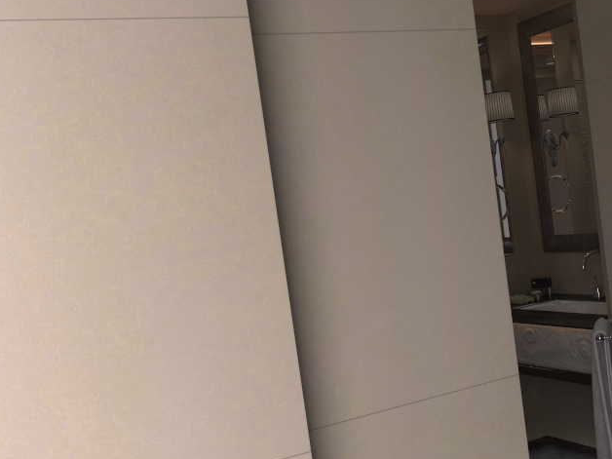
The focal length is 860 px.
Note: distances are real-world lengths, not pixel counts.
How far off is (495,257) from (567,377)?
279 cm

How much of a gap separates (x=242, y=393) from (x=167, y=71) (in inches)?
17.9

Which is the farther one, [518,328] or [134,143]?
[518,328]

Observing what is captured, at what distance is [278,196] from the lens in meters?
1.38

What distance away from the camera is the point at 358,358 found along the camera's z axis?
1426 millimetres

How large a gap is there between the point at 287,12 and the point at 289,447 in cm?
68

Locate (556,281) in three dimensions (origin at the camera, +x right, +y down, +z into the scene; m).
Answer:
(1.45, 0.30, 4.89)

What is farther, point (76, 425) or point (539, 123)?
point (539, 123)

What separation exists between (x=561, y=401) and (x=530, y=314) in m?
0.87

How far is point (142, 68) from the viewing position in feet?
3.89

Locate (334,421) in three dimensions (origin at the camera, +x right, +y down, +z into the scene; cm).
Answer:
(5, 31, 140)

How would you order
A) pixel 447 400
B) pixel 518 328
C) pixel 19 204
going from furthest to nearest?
pixel 518 328
pixel 447 400
pixel 19 204

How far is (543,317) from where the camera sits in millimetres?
4203

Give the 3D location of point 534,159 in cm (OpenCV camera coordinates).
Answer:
(131, -40, 488)

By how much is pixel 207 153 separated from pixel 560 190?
12.6 feet

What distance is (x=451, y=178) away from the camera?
152 centimetres

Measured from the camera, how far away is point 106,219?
1.16 meters

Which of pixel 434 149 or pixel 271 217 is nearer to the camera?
pixel 271 217

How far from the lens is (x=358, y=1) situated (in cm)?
145

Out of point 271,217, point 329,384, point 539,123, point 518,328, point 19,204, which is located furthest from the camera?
point 539,123

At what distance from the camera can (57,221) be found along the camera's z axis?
44.6 inches

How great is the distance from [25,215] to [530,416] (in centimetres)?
435

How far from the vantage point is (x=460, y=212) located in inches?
59.9
